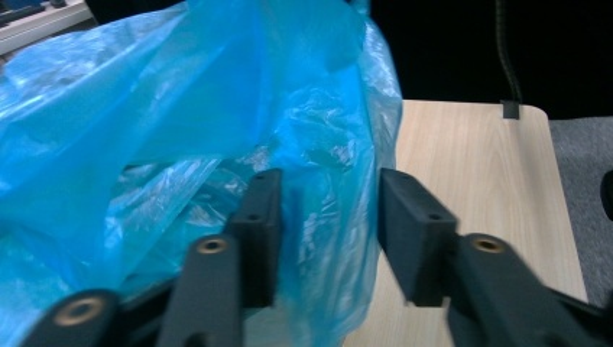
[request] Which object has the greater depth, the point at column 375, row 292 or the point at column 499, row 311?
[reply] point at column 375, row 292
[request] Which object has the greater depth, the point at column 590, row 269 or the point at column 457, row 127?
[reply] point at column 590, row 269
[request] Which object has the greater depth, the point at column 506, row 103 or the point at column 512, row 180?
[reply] point at column 506, row 103
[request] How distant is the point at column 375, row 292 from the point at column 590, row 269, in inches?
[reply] 38.9
